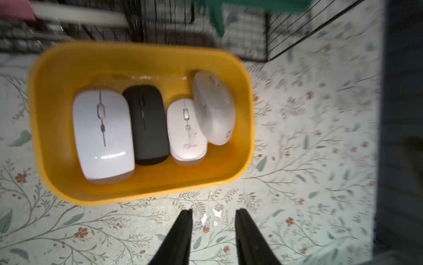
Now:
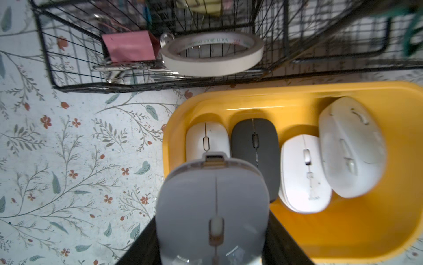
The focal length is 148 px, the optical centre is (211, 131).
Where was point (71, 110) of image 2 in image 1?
out of view
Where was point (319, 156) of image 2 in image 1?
[194, 113]
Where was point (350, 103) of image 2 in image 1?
[208, 73]
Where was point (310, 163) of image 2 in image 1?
[188, 118]
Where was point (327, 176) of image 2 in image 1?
[201, 127]
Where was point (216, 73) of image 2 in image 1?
[75, 17]
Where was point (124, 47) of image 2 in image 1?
out of view
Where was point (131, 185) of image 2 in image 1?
[2, 160]
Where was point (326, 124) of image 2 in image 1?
[194, 87]
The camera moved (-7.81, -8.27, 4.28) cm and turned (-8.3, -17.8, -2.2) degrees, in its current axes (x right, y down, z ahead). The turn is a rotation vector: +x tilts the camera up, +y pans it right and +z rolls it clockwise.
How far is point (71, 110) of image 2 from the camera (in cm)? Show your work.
Match in image 1: out of view, so can't triangulate
Depth by eye ≈ 20.6 cm
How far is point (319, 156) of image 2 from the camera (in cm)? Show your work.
Match in image 1: (194, 113)
Lens distortion: small
Corrected for the turn = (194, 113) rotated by (8.3, 17.8, 2.2) degrees = (242, 90)
Parallax in x = 242 − 319 = -77 px
Pixels from centre = 242 − 211 = 31 px
Depth = (focal length × move right − pixels from centre × move ahead) ÷ parallax = (148 × (-7.81) − 31 × 4.28) ÷ (-77) = (-1155.88 − 132.68) ÷ (-77) = -1288.56 ÷ (-77) = 16.7 cm
